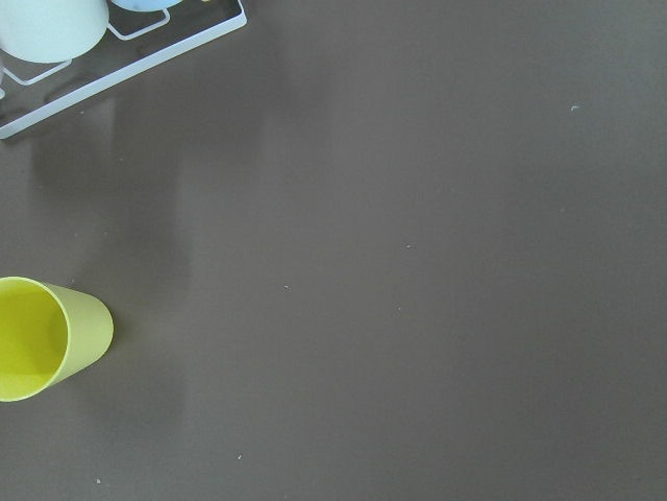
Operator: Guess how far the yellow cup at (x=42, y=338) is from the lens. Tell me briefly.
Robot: From where the picture was taken, the yellow cup at (x=42, y=338) is about 37.0 cm away.
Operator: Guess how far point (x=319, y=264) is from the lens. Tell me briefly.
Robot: From where the picture was taken, point (x=319, y=264) is about 38.7 cm away.
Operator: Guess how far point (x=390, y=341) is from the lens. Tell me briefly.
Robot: From where the picture was taken, point (x=390, y=341) is about 38.1 cm away.
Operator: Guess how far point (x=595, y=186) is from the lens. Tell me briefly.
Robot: From where the picture was taken, point (x=595, y=186) is about 39.0 cm away.
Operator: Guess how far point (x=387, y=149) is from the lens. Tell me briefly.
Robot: From where the picture was taken, point (x=387, y=149) is about 39.5 cm away.
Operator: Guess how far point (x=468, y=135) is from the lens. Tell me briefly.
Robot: From where the picture was taken, point (x=468, y=135) is about 39.5 cm away.
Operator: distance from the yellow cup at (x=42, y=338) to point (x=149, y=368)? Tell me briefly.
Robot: From the yellow cup at (x=42, y=338) to point (x=149, y=368) it is 8.3 cm.
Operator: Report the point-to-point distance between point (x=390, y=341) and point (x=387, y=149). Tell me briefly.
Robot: Point (x=387, y=149) lies at a distance from point (x=390, y=341) of about 15.5 cm.
